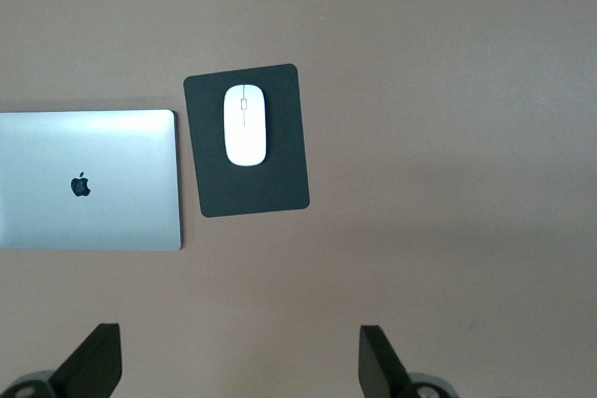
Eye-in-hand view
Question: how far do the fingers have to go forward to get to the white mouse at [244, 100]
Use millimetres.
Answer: About 418 mm along the axis.

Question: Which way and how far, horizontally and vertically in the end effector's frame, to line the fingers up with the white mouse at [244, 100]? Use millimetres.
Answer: Shift 19 mm left and 156 mm up.

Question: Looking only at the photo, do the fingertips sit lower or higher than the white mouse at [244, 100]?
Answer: In the photo, the fingertips appear lower than the white mouse at [244, 100].

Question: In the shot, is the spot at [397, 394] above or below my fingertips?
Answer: In the shot, the spot at [397, 394] is below the fingertips.

